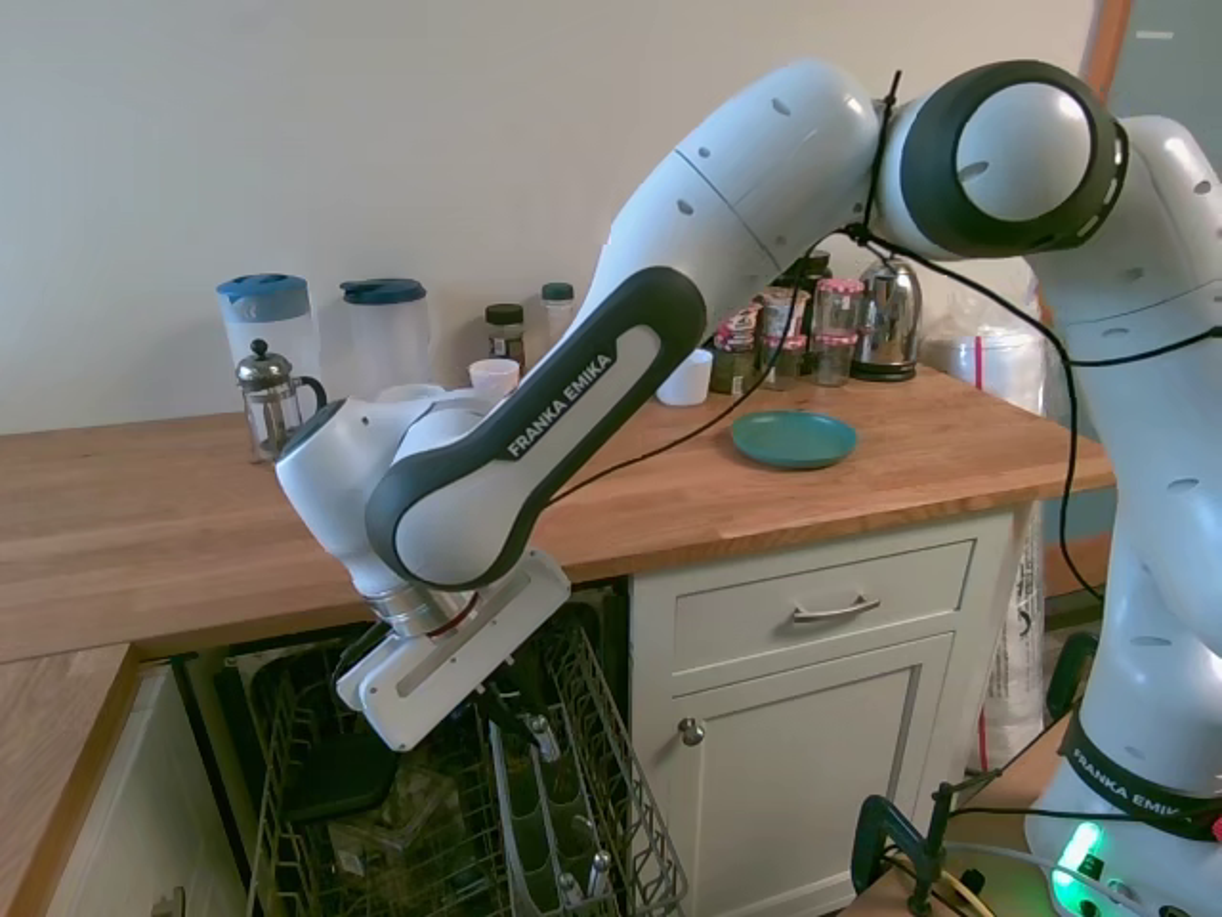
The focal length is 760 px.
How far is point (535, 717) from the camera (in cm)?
67.9
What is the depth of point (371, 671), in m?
0.584
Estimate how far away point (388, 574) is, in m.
0.565
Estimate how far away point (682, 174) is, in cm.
46.4
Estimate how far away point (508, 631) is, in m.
0.647
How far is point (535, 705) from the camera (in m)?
0.678
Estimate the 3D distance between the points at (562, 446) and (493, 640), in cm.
25.4
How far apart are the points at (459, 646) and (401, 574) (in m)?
0.174
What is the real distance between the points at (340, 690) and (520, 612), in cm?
15.4
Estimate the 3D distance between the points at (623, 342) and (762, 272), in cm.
10.9
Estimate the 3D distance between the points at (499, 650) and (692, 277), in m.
0.360
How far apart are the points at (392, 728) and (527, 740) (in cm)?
13.3
